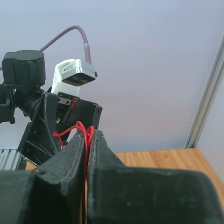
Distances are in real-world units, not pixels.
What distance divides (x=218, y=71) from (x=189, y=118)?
0.691 ft

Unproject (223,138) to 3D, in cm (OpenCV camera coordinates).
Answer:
(38.4, 9.1, 72.6)

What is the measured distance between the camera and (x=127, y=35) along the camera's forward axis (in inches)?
24.04

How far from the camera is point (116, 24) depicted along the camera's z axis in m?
0.588

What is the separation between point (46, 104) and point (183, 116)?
67.5 cm

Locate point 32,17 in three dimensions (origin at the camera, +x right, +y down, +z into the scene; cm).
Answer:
(-22.2, -26.4, 54.0)

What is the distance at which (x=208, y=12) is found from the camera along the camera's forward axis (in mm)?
612

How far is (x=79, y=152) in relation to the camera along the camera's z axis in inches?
3.76

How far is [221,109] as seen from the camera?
0.729 meters

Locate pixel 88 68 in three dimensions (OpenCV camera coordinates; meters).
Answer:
(-0.036, -0.067, 0.305)

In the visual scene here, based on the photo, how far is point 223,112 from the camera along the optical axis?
0.716 metres

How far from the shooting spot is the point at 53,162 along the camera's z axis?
8.4cm

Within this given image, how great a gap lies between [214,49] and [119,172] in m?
0.761

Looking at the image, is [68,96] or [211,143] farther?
[211,143]

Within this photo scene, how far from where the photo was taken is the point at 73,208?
0.227ft

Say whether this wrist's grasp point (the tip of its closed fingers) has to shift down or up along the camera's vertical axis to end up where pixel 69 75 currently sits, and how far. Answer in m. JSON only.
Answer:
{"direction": "up", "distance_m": 0.072}

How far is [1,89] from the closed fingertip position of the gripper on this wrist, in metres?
0.235

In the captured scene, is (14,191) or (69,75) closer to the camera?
(14,191)

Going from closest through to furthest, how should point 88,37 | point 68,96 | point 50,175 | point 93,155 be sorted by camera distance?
point 50,175, point 93,155, point 68,96, point 88,37

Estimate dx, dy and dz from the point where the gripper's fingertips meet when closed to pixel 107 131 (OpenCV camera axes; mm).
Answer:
(-1, 63, 664)

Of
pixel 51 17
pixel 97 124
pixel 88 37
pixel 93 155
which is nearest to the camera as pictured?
pixel 93 155

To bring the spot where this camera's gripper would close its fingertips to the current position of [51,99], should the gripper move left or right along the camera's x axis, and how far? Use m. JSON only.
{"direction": "left", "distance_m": 0.064}

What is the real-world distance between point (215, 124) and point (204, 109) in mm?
66

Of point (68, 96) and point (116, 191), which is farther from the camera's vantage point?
point (68, 96)

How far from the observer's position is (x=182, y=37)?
0.641 m

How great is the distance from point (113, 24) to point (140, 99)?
0.940 feet

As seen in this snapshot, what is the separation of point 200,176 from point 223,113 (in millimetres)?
776
